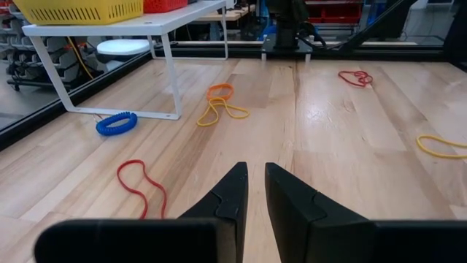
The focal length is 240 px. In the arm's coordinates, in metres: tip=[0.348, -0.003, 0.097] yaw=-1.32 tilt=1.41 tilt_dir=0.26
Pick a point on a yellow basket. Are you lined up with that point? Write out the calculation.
Yellow basket: pixel (44, 12)
Where the gripper would land if lowered straight down: below the picture
Error right in the picture ≈ -0.254 m
Error up in the picture ≈ 0.256 m
Picture right, in the arm's axes = (cos(yaw), sin(yaw)) = (cos(-1.32), sin(-1.32)) = (0.248, -0.969)
Picture up, in the arm's axes = (-sin(yaw), cos(yaw)) = (0.969, 0.248)
Move = error right * picture right + error up * picture up = -0.254 * (0.248, -0.969) + 0.256 * (0.969, 0.248) = (0.185, 0.310) m
New position = tip + move = (0.348, -0.003) + (0.185, 0.310) = (0.533, 0.307) m
Distance to move = sqrt(0.185^2 + 0.310^2) = 0.361 m
Lined up (within 0.02 m)? 0.361 >= 0.02, so no
